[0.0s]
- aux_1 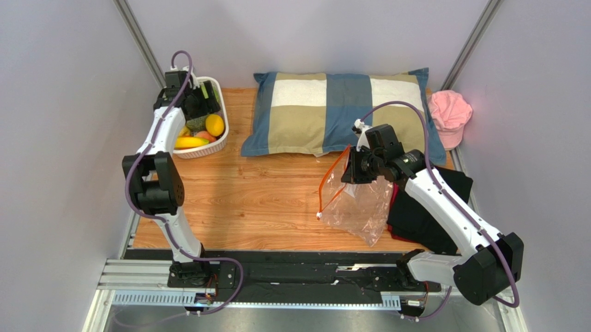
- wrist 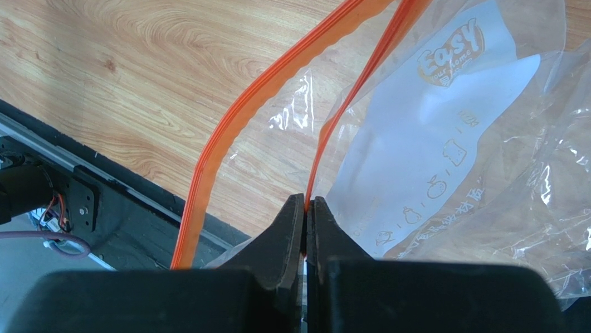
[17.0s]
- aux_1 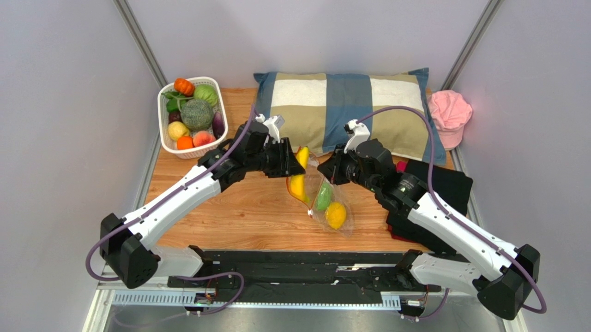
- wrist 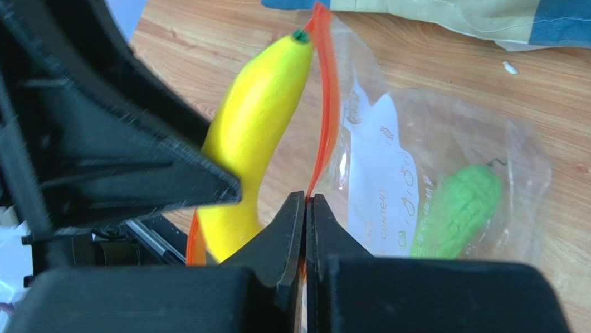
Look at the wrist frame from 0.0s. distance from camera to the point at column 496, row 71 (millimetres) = 247
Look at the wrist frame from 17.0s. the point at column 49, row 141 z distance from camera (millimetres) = 143
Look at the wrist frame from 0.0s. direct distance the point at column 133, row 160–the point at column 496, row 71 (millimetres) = 390
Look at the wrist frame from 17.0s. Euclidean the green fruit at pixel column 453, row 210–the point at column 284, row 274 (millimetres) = 246
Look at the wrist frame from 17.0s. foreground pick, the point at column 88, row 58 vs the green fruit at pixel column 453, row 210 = point at column 88, row 58
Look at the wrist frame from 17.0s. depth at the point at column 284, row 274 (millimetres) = 73
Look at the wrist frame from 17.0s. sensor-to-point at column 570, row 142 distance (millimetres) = 297
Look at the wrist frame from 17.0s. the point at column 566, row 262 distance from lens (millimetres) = 286
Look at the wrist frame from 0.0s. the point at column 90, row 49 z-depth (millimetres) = 417
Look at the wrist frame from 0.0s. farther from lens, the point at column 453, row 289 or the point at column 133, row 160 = point at column 133, row 160
